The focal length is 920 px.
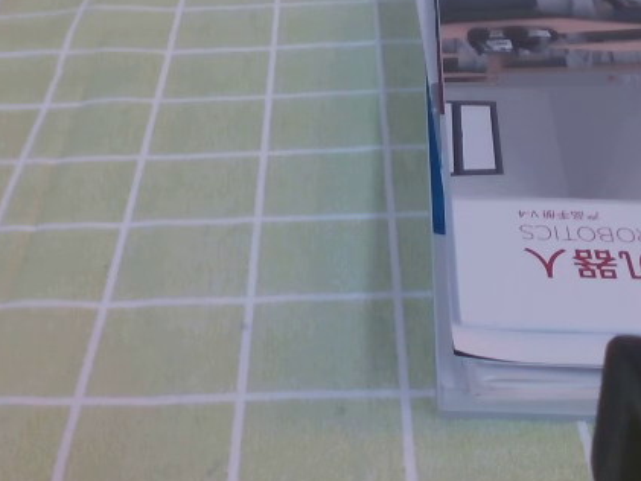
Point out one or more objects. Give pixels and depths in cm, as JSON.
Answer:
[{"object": "booklet", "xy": [600, 137], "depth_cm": 31.9}]

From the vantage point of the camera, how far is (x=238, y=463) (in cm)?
26.8

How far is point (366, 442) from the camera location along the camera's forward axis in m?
0.269

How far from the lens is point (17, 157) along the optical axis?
1.274 feet

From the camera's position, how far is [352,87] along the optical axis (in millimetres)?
399

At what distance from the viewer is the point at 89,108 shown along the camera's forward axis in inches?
16.04

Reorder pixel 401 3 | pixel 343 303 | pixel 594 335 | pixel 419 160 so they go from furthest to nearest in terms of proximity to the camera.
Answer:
pixel 401 3, pixel 419 160, pixel 343 303, pixel 594 335

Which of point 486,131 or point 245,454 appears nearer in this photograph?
point 245,454

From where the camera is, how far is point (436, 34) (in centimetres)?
37.1

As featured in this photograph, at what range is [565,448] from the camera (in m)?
0.261

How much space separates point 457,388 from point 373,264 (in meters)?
0.064

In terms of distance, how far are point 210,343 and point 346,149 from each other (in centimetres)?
10.6

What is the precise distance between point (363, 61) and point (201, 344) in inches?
6.65

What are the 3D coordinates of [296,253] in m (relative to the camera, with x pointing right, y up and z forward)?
(-0.009, -0.005, 0.329)

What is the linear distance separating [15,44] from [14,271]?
0.535ft

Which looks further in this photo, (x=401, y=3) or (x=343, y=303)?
(x=401, y=3)

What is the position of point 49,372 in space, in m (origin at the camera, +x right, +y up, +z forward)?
(-0.087, -0.042, 0.303)

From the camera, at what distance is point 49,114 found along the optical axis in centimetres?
40.7
